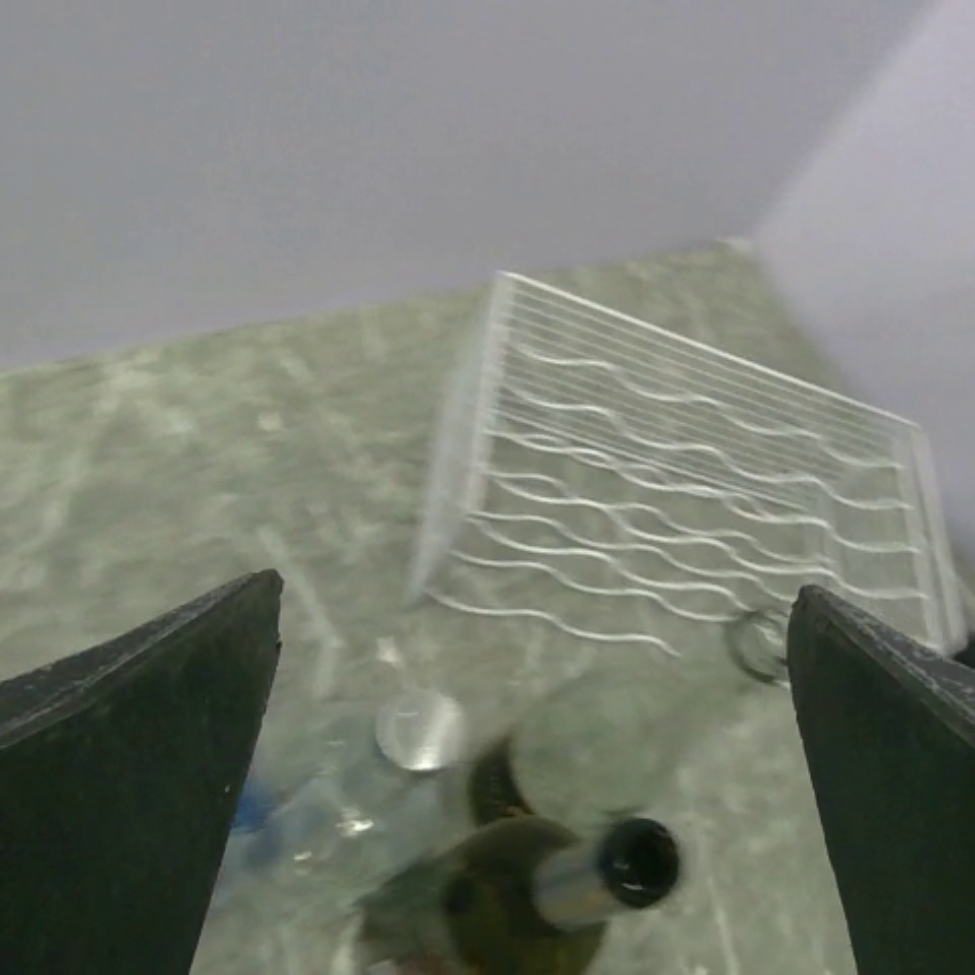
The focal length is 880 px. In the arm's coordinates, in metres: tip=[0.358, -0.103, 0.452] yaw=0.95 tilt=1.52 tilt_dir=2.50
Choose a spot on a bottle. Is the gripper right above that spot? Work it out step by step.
Bottle: pixel (506, 908)
Going straight down, the gripper lands at: (245, 957)
Error right in the image: about 0.078 m
Error up in the image: about -0.003 m
Image right, in the arm's axes = (cos(yaw), sin(yaw)) = (cos(0.95), sin(0.95)) = (0.582, 0.813)
Image up, in the arm's axes = (-sin(yaw), cos(yaw)) = (-0.813, 0.582)
Move = error right * image right + error up * image up = 0.078 * (0.582, 0.813) + (-0.003) * (-0.813, 0.582) = (0.048, 0.062) m
New position = tip + move = (0.358, -0.103) + (0.048, 0.062) = (0.406, -0.041) m
Distance to move = sqrt(0.048^2 + 0.062^2) = 0.078 m
Lined up (within 0.02 m)? 0.078 >= 0.02, so no
